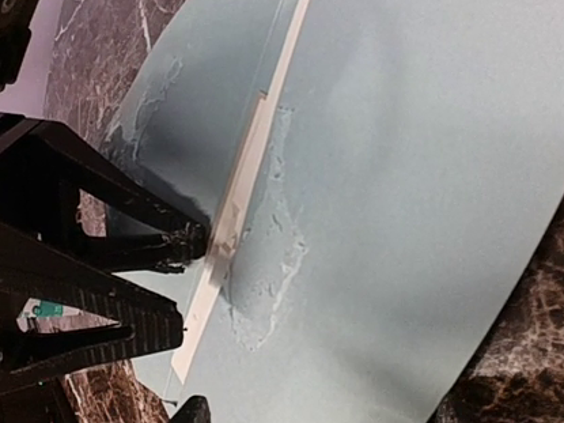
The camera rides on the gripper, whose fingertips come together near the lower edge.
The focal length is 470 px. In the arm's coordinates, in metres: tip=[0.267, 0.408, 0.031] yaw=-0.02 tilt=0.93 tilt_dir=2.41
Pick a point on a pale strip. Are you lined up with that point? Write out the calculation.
Pale strip: at (235, 201)
Going straight down, the gripper lands at: (378, 397)
Offset right in the picture ≈ -0.061 m
Offset up in the picture ≈ 0.052 m
Picture right, in the arm's axes = (cos(yaw), sin(yaw)) = (cos(-0.02), sin(-0.02)) = (1.000, -0.020)
Picture up, in the arm's axes = (-sin(yaw), cos(yaw)) = (0.020, 1.000)
Move = offset right × picture right + offset up × picture up = -0.061 × (1.000, -0.020) + 0.052 × (0.020, 1.000) = (-0.060, 0.053) m
Goal = tip + move = (0.267, 0.408) + (-0.060, 0.053) = (0.207, 0.461) m
Length of the move = √((-0.060)² + 0.053²) = 0.080 m
Lined up (within 0.02 m)? 0.080 ≥ 0.02, so no
